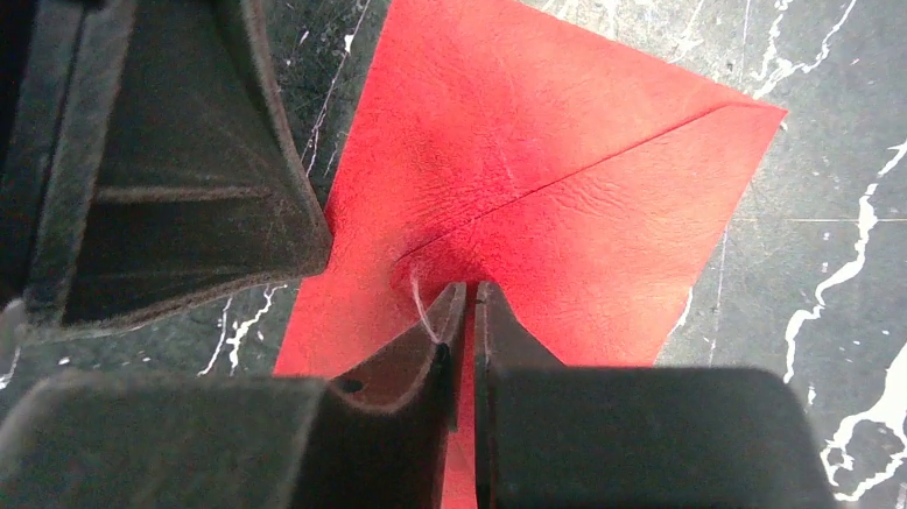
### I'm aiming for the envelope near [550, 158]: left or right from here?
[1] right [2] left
[1]

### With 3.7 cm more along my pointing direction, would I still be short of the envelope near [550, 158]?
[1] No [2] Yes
[1]

